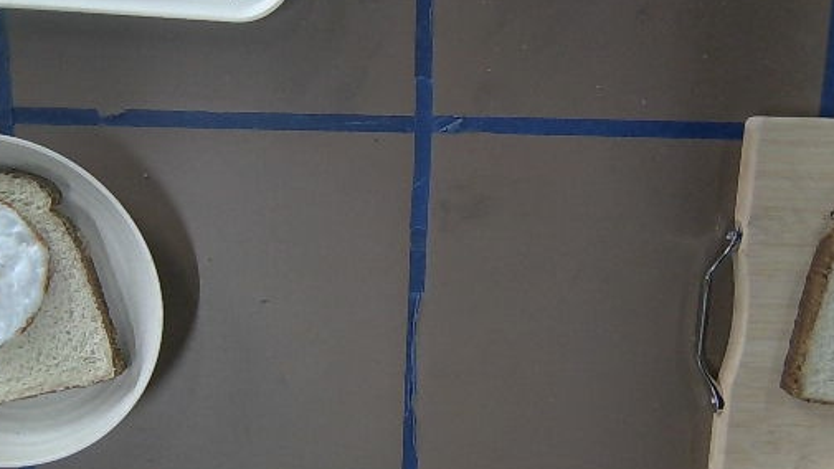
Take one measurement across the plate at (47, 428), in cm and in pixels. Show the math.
Real size ≈ 19.6 cm
Opposite edges: (16, 137), (16, 466)
Apparent size = 466 − 137 = 329 px
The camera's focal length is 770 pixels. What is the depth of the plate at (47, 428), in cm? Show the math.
Depth = focal length × real size / apparent size = 770 × 19.6 / 329 = 45.9 cm
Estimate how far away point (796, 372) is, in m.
0.45
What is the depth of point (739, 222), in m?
0.45
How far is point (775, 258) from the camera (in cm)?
45.0
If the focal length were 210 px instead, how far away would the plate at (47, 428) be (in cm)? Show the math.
Depth = focal length × real size / apparent size = 210 × 19.6 / 329 = 12.5 cm
